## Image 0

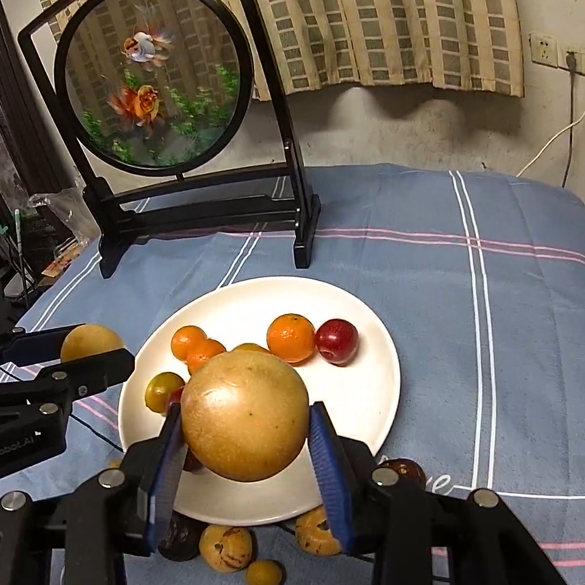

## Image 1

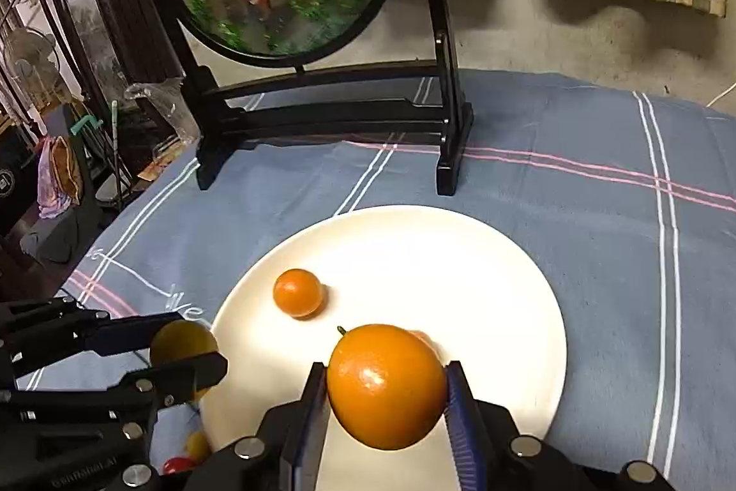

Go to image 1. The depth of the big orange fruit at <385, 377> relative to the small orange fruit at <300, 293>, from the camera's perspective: closer.
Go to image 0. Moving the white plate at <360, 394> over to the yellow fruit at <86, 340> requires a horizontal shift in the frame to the left.
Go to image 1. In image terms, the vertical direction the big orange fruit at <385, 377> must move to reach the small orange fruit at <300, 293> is up.
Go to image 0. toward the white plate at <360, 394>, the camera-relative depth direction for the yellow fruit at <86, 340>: farther
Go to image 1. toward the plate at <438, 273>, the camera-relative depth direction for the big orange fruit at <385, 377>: farther
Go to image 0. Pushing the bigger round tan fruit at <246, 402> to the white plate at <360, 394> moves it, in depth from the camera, farther
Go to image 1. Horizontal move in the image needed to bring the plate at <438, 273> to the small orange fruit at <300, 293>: left.
